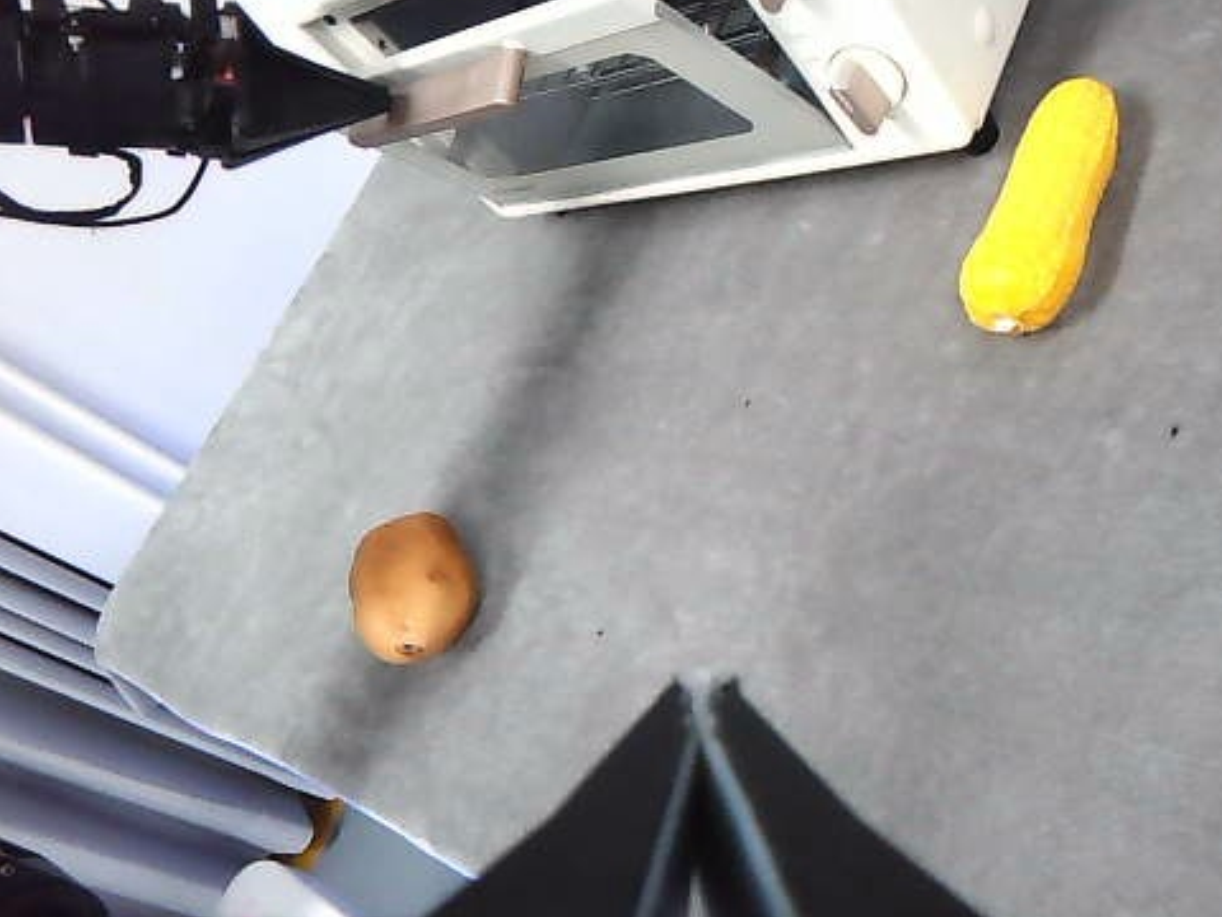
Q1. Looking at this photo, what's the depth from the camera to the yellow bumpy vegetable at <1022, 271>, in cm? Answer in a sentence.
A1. Looking through the camera, the yellow bumpy vegetable at <1022, 271> is about 46.0 centimeters away.

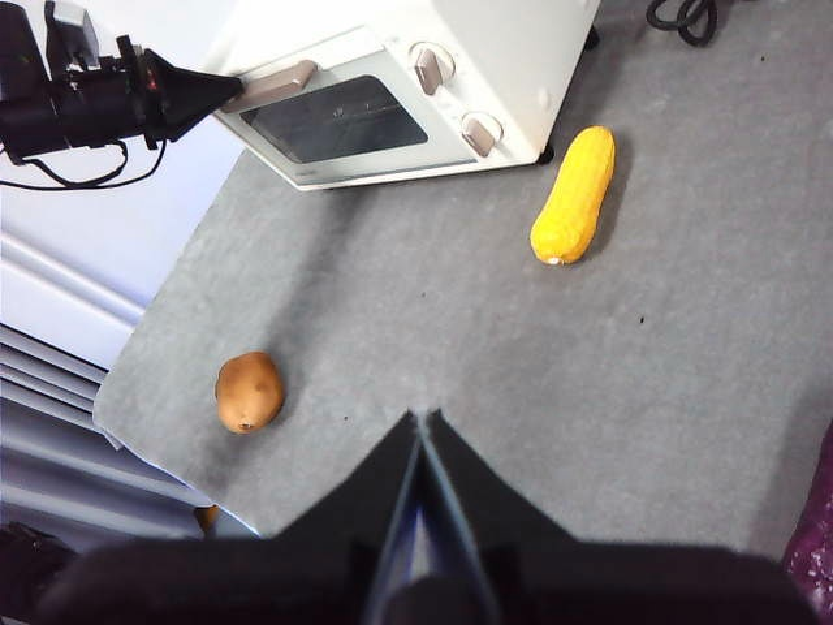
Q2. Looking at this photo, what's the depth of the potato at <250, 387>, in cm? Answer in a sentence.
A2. Looking through the camera, the potato at <250, 387> is about 56.8 centimeters away.

